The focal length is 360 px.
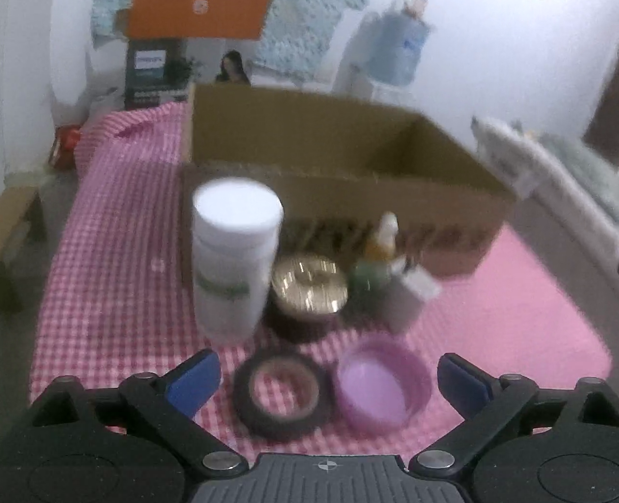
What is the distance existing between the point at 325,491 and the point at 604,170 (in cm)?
114.7

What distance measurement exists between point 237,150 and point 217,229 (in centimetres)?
26.5

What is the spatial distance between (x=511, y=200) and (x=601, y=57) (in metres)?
3.097

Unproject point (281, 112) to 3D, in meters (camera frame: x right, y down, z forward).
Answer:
(-0.035, -0.165, 0.409)

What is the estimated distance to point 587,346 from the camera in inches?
12.97

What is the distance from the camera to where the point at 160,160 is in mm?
421

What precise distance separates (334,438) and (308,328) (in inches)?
3.14

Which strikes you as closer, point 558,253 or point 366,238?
point 366,238

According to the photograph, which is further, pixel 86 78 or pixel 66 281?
pixel 86 78

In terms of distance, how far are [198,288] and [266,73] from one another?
1.768m

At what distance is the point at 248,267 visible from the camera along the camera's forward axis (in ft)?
0.662

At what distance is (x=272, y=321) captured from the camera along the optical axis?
0.864ft

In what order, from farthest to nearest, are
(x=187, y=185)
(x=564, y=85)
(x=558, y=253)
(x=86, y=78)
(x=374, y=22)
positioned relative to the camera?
(x=564, y=85) → (x=374, y=22) → (x=86, y=78) → (x=558, y=253) → (x=187, y=185)

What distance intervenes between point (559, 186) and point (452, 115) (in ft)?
5.533

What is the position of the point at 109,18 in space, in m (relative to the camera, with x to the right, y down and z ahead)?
(-0.945, -1.098, 1.243)

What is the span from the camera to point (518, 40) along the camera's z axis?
5.824 feet

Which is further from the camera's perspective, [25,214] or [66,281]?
[25,214]

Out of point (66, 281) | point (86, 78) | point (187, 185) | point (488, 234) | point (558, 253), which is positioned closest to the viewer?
point (187, 185)

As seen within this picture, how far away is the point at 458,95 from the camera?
78.39 inches

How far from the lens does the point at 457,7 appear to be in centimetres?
160.8

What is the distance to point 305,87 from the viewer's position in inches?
71.41

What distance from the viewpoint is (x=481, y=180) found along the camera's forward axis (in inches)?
14.22

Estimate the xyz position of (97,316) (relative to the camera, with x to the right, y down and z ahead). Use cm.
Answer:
(-16.4, 4.7, 24.2)
